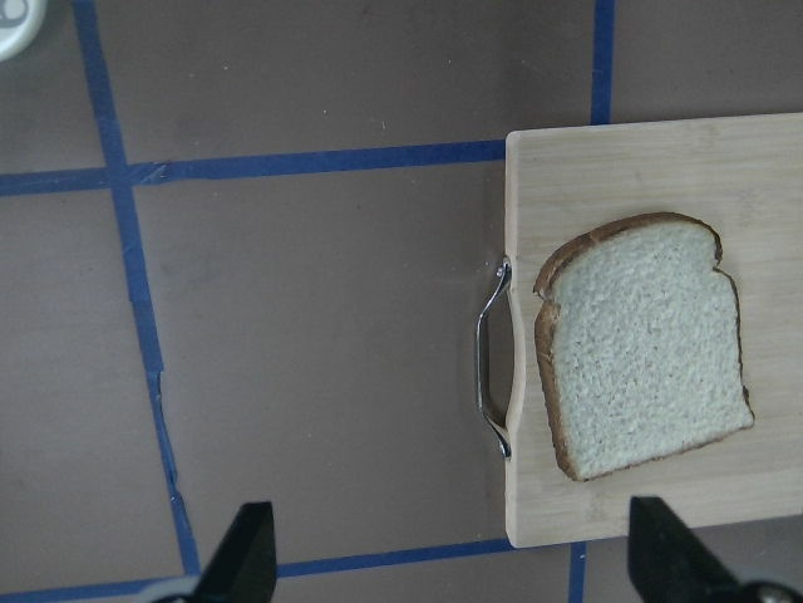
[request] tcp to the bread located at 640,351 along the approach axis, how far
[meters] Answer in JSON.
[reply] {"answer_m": 0.147}
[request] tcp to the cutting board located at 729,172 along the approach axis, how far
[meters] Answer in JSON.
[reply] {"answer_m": 0.143}
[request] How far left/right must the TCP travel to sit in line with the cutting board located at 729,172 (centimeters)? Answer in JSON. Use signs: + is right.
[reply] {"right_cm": 15.0}
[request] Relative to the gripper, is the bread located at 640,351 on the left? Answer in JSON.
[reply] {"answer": false}
